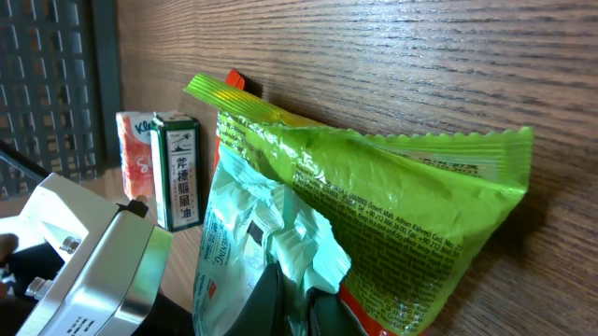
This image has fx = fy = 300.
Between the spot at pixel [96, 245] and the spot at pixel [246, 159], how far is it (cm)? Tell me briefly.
6.3 cm or so.

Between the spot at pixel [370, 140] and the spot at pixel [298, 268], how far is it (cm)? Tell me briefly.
4.7 cm or so.

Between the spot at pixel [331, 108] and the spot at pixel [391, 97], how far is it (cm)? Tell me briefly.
3.0 cm or so.

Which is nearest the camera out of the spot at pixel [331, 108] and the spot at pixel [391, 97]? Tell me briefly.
Closer: the spot at pixel [391, 97]

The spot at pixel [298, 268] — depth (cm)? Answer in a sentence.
Its depth is about 8.1 cm.

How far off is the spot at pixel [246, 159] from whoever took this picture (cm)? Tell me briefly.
About 13.3 cm from the camera.

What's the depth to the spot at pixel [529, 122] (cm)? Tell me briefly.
Close to 7.9 cm.

